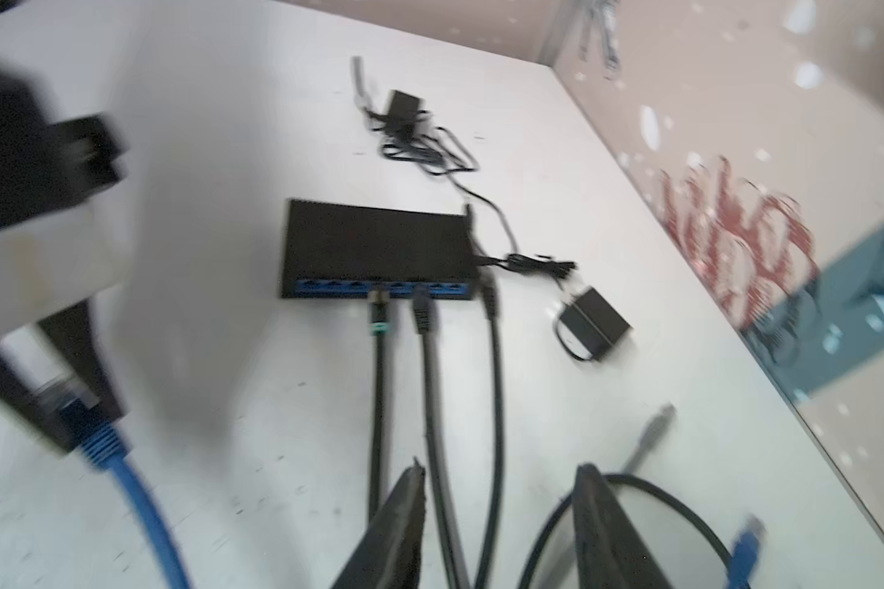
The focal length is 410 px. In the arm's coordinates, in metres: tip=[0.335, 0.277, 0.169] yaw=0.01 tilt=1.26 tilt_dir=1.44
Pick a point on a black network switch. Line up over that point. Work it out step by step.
Black network switch: at (373, 243)
Going straight down, the gripper lands at: (362, 586)
Error right in the image ≈ -0.037 m (measured parallel to the ground, though from here the point appears right of the landing spot)
Error up in the image ≈ 0.186 m
Image right, in the arm's axes = (cos(yaw), sin(yaw)) = (cos(0.01), sin(0.01)) = (1.000, 0.010)
Image up, in the arm's axes = (-sin(yaw), cos(yaw)) = (-0.010, 1.000)
Move = error right × image right + error up × image up = -0.037 × (1.000, 0.010) + 0.186 × (-0.010, 1.000) = (-0.039, 0.186) m
New position = tip + move = (0.335, 0.277) + (-0.039, 0.186) = (0.296, 0.463) m
Length of the move = √((-0.039)² + 0.186²) = 0.190 m
Lined up to begin with (within 0.02 m)? 0.190 ≥ 0.02, so no
